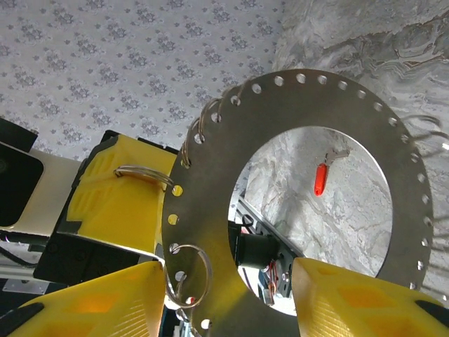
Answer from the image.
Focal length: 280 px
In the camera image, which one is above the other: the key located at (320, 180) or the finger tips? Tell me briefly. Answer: The key located at (320, 180) appears above the finger tips in the camera image.
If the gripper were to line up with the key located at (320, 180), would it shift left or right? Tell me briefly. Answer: That's right.
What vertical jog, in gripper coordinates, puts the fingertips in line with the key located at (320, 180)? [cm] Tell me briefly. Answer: Go 11.5 centimeters down.
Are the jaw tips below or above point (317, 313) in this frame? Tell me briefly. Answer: In the frame, the jaw tips are above point (317, 313).
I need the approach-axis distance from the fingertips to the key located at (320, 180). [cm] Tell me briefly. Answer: About 28.7 centimeters, forward only.
